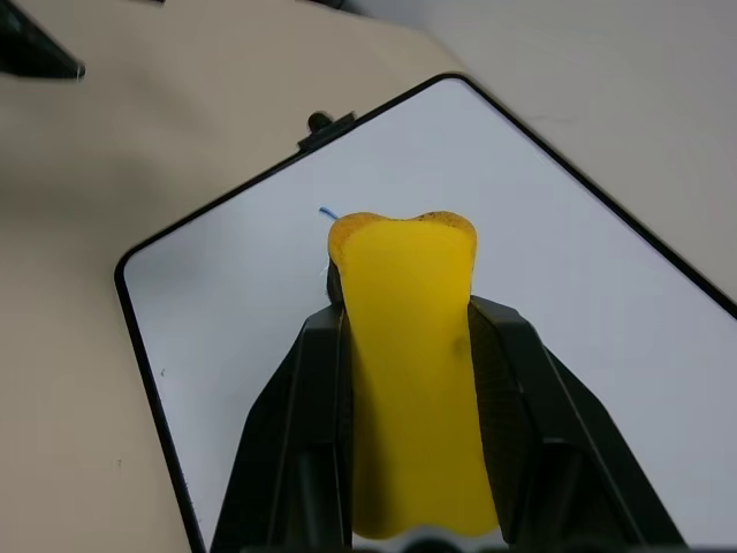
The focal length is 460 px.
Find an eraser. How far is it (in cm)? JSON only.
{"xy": [404, 380], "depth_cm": 9.1}
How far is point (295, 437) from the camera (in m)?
0.062
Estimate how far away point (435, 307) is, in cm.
9.7
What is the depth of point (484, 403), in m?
0.086
